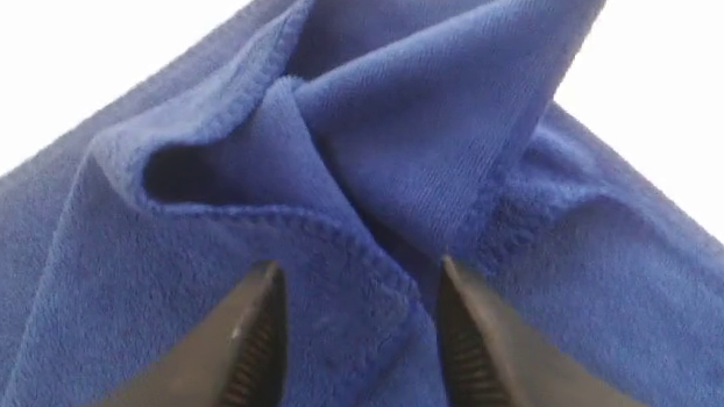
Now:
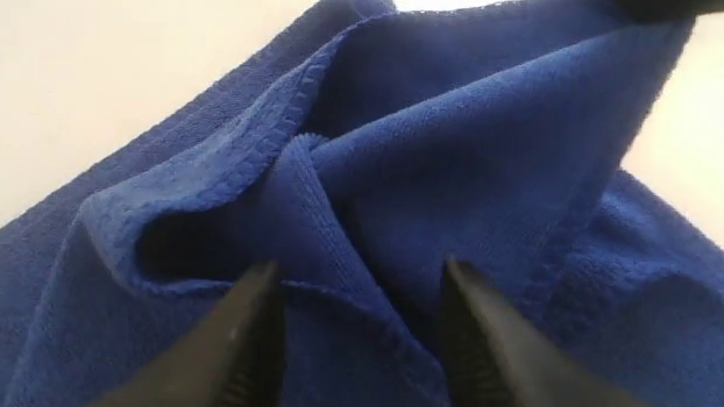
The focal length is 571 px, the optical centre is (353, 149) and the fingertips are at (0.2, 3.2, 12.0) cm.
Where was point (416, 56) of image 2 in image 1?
[385, 8]
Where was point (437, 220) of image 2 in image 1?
[402, 148]
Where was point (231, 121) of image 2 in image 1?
[220, 68]
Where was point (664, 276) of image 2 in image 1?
[595, 198]
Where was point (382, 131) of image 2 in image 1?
[353, 73]
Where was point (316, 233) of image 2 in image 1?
[298, 163]
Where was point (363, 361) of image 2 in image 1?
[339, 267]
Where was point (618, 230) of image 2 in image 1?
[552, 156]
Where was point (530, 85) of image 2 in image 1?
[480, 28]
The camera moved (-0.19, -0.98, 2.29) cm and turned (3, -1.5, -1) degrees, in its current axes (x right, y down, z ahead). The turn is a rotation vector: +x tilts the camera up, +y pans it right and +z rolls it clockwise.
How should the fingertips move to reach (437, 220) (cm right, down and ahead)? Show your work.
In image 1: (402, 148)
Lens distortion: small
With the camera's turn undone = (402, 148) rotated by (-3, 1.5, 1) degrees = (417, 179)
Parallax in y = 179 - 220 = -41 px
Pixels from centre = 179 - 149 = 30 px
Depth = (focal length · move down - pixels from centre · move ahead) / parallax = (571 · (-0.98) - 30 · 2.29) / (-41) = (-559.58 - 68.7) / (-41) = -628.28 / (-41) = 15.3 cm
Right of the camera = (x - centre x) · depth / focal length = (437 - 353) · 15.3 / 571 = 2.3 cm
Down from the camera = (y - centre y) · depth / focal length = (220 - 149) · 15.3 / 571 = 1.9 cm
Offset = (right, down, depth) - fingertips = (2.3, 1.9, 15.3) - (0.2, 3.2, 12.0) = (2.1, -1.3, 3.3) cm
Between the fingers? no
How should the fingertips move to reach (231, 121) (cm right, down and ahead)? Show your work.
In image 1: (220, 68)
Lens distortion: small
With the camera's turn undone = (220, 68) rotated by (-3, 1.5, 1) degrees = (238, 97)
Parallax in y = 97 - 121 = -24 px
Pixels from centre = 97 - 149 = -52 px
Depth = (focal length · move down - pixels from centre · move ahead) / parallax = (571 · (-0.98) - (-52) · 2.29) / (-24) = (-559.58 - (-119.08)) / (-24) = -440.5 / (-24) = 18.4 cm
Right of the camera = (x - centre x) · depth / focal length = (231 - 353) · 18.4 / 571 = -3.9 cm
Down from the camera = (y - centre y) · depth / focal length = (121 - 149) · 18.4 / 571 = -0.9 cm
Offset = (right, down, depth) - fingertips = (-3.9, -0.9, 18.4) - (0.2, 3.2, 12.0) = (-4.1, -4.1, 6.4) cm
Between the fingers? no
